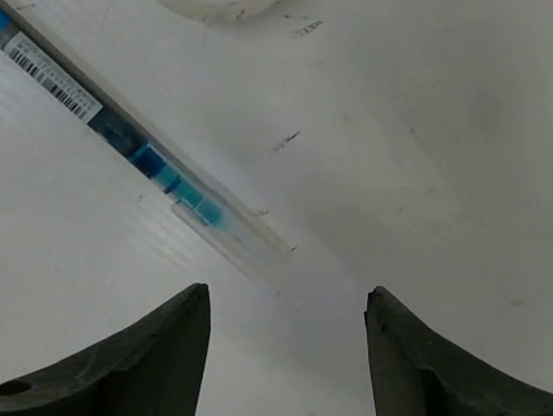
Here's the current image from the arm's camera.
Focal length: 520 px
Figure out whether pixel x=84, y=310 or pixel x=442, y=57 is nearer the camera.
Pixel x=442, y=57.

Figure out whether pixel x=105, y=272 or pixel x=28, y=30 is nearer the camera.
Pixel x=28, y=30.

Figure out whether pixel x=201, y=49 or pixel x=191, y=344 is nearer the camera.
Pixel x=191, y=344.

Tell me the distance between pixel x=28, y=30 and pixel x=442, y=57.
12.8 centimeters.

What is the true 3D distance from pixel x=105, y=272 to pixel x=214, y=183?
5.8 centimeters.

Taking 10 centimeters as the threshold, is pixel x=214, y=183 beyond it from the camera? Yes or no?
Yes.

